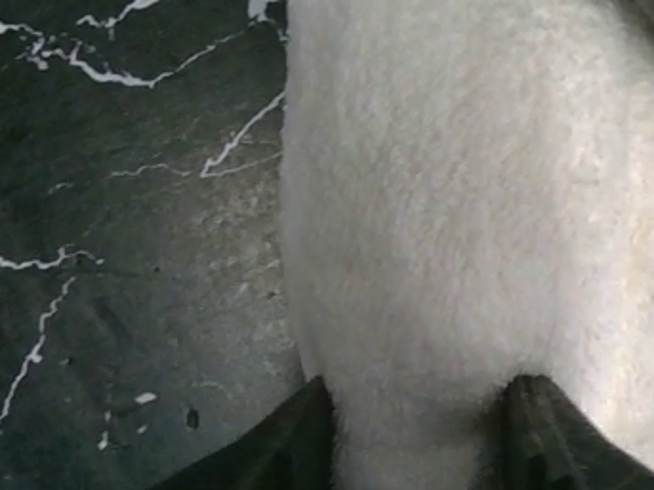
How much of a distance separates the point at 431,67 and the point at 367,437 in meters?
0.060

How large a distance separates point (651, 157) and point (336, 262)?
5.6 cm

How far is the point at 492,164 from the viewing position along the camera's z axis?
124 millimetres

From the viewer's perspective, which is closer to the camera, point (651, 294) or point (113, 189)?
point (651, 294)

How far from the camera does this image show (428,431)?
0.134m

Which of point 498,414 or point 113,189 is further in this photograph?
point 113,189

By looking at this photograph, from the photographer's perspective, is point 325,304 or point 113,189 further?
point 113,189

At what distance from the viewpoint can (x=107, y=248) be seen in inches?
6.57

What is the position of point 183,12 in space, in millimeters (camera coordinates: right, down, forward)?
(-25, -41, 157)

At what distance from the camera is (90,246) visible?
0.167m

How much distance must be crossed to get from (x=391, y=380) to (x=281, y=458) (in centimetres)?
3.4

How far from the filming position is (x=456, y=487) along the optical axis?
5.35 inches

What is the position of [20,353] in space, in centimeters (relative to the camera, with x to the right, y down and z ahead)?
(-5.9, 2.2, 17.3)

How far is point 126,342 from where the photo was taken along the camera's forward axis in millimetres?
170

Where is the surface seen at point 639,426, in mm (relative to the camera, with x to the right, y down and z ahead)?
(57, 33, 142)

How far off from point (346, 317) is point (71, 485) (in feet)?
0.264

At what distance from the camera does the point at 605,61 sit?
0.128 meters

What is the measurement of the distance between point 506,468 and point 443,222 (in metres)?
0.044

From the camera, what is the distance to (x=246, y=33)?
0.155m

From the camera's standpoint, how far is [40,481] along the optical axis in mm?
178
